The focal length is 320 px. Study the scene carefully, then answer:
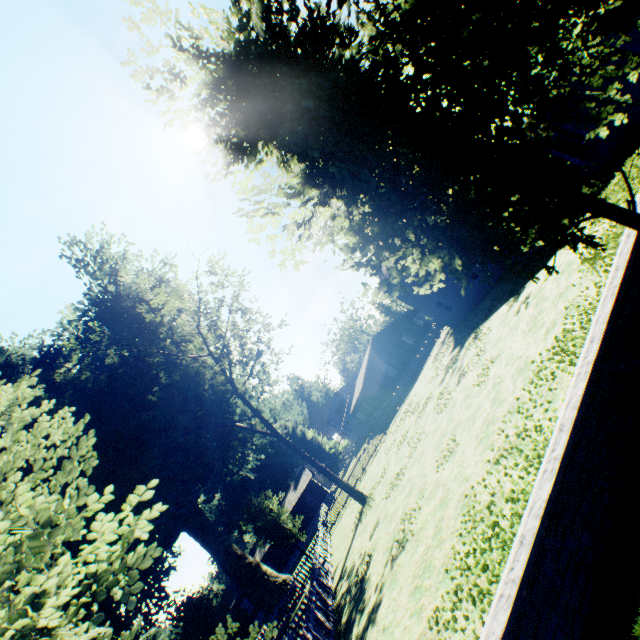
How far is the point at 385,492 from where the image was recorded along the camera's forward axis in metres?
16.5

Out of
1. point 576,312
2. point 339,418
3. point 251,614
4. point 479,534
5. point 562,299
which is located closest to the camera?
point 479,534

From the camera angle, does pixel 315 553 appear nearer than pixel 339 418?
Yes

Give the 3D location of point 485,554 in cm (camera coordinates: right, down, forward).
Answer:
(295, 419, 571)

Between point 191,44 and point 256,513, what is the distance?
33903mm

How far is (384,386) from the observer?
3862 cm

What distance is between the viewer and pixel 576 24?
2.99 m

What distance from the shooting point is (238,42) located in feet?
13.2

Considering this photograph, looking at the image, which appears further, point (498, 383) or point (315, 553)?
point (315, 553)

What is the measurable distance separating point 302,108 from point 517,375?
927 cm

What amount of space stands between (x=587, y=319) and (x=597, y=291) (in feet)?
2.96

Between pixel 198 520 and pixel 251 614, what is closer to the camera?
pixel 198 520

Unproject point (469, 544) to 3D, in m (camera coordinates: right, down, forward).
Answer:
(3.02, 4.53, 6.46)

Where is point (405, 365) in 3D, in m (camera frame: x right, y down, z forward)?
(10.60, 5.64, 39.66)

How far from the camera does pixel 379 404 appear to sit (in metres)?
44.5

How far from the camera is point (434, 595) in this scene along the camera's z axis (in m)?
6.66

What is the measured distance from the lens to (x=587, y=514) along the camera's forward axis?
3846mm

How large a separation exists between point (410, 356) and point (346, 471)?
27724 mm

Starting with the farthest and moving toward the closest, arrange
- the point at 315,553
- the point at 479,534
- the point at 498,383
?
the point at 315,553, the point at 498,383, the point at 479,534

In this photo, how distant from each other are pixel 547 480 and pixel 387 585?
7.87 m

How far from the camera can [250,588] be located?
2798 centimetres

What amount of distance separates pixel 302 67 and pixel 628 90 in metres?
14.5

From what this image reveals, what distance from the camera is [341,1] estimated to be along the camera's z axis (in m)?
3.16
